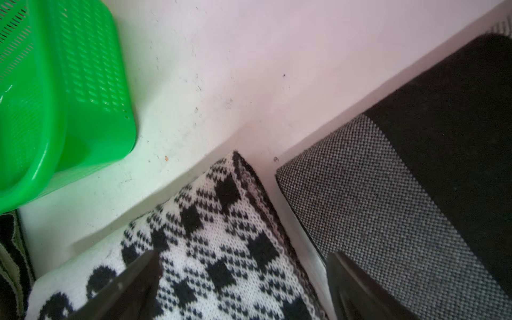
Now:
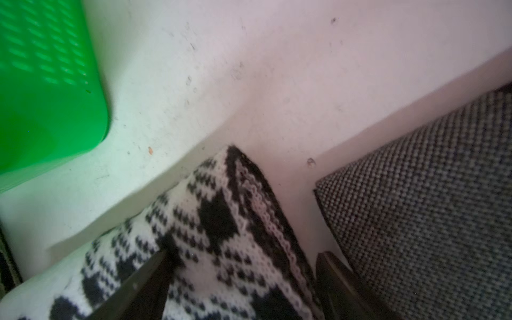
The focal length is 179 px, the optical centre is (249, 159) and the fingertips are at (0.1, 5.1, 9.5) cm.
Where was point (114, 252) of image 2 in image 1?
[149, 226]
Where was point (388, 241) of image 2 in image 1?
[315, 198]
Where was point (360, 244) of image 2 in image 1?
[300, 201]
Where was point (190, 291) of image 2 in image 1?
[204, 246]
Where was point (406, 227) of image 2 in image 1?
[323, 188]
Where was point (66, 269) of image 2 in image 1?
[105, 246]
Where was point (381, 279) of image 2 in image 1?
[314, 223]
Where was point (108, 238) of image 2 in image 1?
[143, 218]
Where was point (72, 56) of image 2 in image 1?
[118, 94]
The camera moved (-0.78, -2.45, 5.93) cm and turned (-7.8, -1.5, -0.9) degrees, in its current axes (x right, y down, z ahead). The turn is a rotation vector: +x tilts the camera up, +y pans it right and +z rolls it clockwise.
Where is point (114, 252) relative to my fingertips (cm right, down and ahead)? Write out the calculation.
Match in image 1: (149, 226)
Lens distortion: small
Without the rotation = (149, 226) rotated by (7.8, 1.5, 0.9) degrees = (158, 197)
Parallax in y = 197 − 252 = -55 px
Pixels from centre = 197 − 159 = 38 px
Depth = (focal length × move down − pixels from centre × move ahead) / parallax = (179 × (-2.45) − 38 × 5.93) / (-55) = (-438.55 − 225.34) / (-55) = -663.89 / (-55) = 12.1 cm
Right of the camera ≈ -9.1 cm
Down from the camera ≈ 5.9 cm
From the fingertips = (right, down, depth) − fingertips = (-9.1, 5.9, 12.1) − (0.1, 5.1, 9.5) = (-9.2, 0.8, 2.6) cm
Between the fingers? no
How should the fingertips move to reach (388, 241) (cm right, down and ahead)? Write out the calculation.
Match in image 1: (315, 198)
Lens distortion: small
Without the rotation = (315, 198) rotated by (7.8, 1.5, 0.9) degrees = (319, 174)
Parallax in x = 319 − 388 = -69 px
Pixels from centre = 319 − 249 = 70 px
Depth = (focal length × move right − pixels from centre × move ahead) / parallax = (179 × (-0.78) − 70 × 5.93) / (-69) = (-139.62 − 415.1) / (-69) = -554.72 / (-69) = 8.0 cm
Right of the camera ≈ 6.3 cm
Down from the camera ≈ 3.4 cm
From the fingertips = (right, down, depth) − fingertips = (6.3, 3.4, 8.0) − (0.1, 5.1, 9.5) = (6.2, -1.7, -1.5) cm
Between the fingers? no
